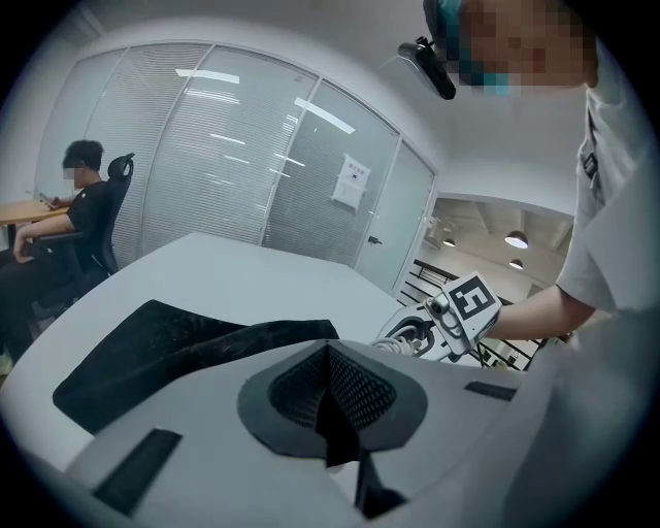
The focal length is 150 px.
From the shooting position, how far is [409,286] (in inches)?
97.62

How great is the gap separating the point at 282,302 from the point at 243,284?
0.129 metres

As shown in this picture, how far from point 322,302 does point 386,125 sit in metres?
2.028

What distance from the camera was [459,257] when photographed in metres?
3.152

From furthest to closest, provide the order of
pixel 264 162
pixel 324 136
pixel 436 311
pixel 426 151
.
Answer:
pixel 426 151 > pixel 324 136 > pixel 264 162 > pixel 436 311

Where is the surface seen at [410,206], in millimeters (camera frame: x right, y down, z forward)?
(1106, -795, 1936)

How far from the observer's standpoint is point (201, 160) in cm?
86.0

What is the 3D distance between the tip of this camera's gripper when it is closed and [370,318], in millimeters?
399

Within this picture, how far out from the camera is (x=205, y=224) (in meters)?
1.035

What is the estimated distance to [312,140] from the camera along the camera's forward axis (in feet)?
3.803

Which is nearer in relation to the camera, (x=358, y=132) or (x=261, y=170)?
(x=261, y=170)

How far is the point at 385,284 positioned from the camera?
2.221 meters

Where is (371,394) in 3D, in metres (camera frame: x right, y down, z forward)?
(0.021, 0.065, 0.064)

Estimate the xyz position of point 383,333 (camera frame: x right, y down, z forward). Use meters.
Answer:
(0.089, 0.116, 0.243)

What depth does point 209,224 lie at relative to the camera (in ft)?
3.446

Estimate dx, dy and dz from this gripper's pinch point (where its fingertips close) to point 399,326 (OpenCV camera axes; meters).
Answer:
(0.109, 0.051, 0.132)

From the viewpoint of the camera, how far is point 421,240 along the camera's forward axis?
2.188 m

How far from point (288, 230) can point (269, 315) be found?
112.8 cm

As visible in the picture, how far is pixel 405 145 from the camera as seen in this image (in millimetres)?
1573

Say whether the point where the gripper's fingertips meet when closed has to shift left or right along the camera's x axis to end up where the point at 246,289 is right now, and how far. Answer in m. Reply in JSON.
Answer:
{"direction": "left", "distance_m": 0.235}

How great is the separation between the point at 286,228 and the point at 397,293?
193.6 cm

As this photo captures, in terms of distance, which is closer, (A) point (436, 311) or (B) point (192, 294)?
(A) point (436, 311)

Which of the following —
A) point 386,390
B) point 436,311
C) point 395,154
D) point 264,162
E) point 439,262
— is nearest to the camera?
point 386,390

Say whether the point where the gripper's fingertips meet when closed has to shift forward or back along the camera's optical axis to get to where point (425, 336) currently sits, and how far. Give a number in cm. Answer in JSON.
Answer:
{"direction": "forward", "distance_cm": 11.5}

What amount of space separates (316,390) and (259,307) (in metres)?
0.302

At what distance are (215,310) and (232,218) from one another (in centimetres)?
111.5

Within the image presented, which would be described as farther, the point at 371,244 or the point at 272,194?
the point at 371,244
